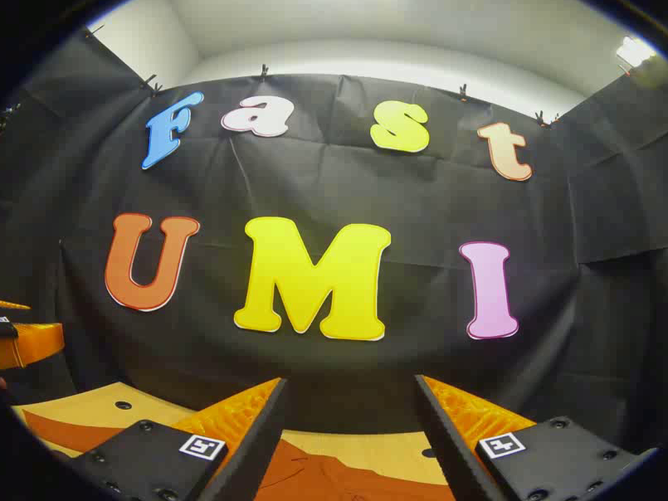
Checking: how far is the spot at pixel <446, 167> from my camera right now? I need it in inches.
=> 30.8 inches.
In this picture, how far from the camera is the spot at pixel <502, 323>? I need it in inches.
=> 23.9 inches.
Find the depth of the spot at pixel <339, 420>. I need it in inches.
=> 22.8 inches.
Range to the spot at pixel <536, 324>? I need it in inches.
=> 24.1 inches.
What distance separates the spot at pixel <364, 125> from the camera? I need it in inches.
=> 31.9 inches.
